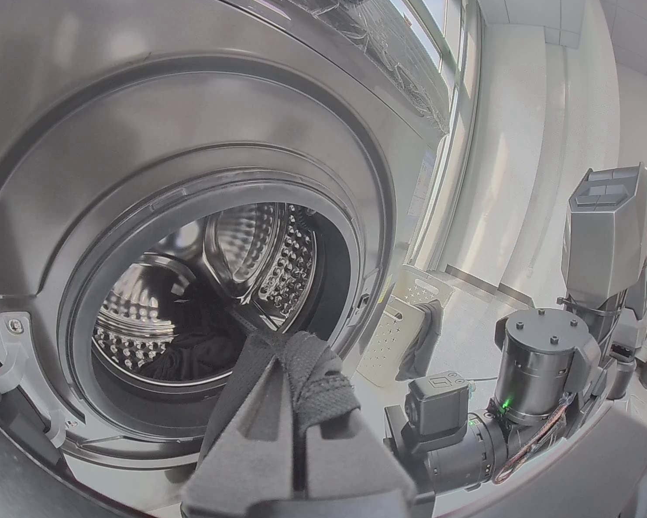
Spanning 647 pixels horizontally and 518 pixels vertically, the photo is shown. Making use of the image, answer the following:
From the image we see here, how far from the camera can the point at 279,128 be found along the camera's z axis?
0.446ft

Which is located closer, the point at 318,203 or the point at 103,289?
the point at 103,289

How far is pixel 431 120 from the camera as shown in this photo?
26.5 centimetres

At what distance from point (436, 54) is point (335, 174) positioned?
2.124 metres

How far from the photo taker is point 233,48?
84mm

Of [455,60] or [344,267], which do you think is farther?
[455,60]

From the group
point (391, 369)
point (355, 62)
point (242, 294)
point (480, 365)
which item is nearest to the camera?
point (355, 62)

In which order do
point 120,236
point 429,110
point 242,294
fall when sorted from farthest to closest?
1. point 242,294
2. point 429,110
3. point 120,236

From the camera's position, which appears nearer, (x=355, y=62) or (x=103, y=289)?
(x=103, y=289)

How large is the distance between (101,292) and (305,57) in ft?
0.641

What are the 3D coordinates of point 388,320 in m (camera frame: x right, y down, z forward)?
(0.206, 0.194, 0.704)

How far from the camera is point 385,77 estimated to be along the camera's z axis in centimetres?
17.0

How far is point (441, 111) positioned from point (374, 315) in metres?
0.352

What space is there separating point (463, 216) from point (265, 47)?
2.438 m

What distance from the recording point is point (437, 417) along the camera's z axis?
0.417 feet

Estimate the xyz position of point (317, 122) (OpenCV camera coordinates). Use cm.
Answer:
(-0.2, -10.3, 15.4)

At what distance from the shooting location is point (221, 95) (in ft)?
0.322

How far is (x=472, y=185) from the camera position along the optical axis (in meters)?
1.937

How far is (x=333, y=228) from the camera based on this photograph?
9.09 inches

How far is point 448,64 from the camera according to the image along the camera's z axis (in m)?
1.406

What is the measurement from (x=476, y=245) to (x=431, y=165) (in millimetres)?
2167

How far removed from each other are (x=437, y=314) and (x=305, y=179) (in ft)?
2.033

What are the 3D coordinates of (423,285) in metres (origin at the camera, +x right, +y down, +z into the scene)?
(0.443, 0.120, 0.977)
